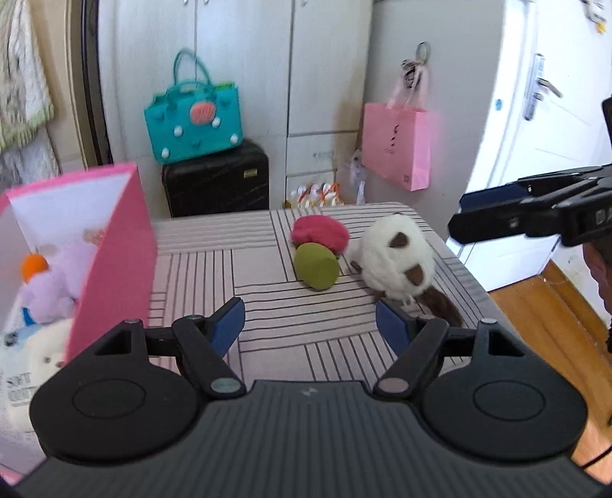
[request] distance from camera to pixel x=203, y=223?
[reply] 35.5 cm
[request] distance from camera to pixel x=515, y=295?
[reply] 113.0 cm
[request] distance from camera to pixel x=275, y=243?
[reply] 33.7 cm
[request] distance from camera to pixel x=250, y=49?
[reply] 83.8 cm
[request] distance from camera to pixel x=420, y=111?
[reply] 76.3 cm
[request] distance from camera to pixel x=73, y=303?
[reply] 17.9 cm
